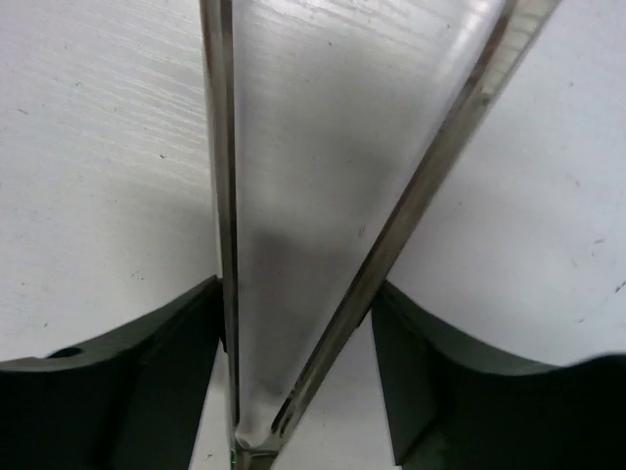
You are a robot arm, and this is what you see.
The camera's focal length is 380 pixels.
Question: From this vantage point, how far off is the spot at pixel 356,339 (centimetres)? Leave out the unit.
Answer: 16.0

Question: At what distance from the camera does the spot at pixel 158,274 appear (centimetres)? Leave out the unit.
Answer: 14.6

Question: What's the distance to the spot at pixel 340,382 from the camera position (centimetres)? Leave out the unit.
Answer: 17.2

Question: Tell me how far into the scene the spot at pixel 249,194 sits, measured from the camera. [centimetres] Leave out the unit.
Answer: 13.1

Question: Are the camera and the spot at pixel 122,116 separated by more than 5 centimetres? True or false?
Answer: true

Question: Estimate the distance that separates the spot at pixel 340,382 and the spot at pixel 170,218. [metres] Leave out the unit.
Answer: 0.102

